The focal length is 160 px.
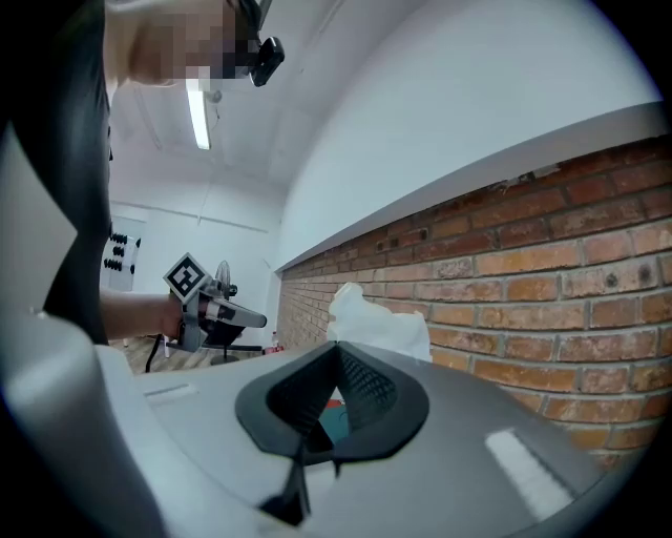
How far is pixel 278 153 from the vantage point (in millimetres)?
2093

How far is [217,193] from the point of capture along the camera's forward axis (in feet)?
7.426

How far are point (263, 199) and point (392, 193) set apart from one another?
2956mm

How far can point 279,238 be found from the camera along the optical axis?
2.486m

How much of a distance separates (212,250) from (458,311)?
3057mm

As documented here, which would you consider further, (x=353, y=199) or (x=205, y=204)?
(x=205, y=204)

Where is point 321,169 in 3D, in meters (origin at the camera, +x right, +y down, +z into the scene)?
(-0.139, -0.728, 1.088)

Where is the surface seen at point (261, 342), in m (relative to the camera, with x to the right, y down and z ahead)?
(-1.355, 1.317, 2.434)

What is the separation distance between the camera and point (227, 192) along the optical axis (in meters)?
2.348

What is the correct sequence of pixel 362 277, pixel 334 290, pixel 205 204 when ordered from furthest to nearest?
pixel 205 204 > pixel 334 290 > pixel 362 277

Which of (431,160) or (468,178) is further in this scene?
(431,160)

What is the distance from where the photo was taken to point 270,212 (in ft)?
8.922

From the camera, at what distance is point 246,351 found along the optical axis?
7.420 ft

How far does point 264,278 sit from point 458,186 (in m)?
2.804

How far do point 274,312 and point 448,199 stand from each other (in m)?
2.784

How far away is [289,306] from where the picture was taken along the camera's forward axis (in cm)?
181.2

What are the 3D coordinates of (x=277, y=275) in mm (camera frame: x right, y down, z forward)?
(-1083, 170, 2640)

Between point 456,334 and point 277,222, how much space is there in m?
3.009

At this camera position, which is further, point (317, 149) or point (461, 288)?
point (317, 149)

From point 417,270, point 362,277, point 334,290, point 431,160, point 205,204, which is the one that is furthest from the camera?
point 205,204

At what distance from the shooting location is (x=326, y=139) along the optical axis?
1182mm

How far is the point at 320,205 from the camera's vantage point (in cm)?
93.1

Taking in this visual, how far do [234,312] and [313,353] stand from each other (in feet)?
0.720
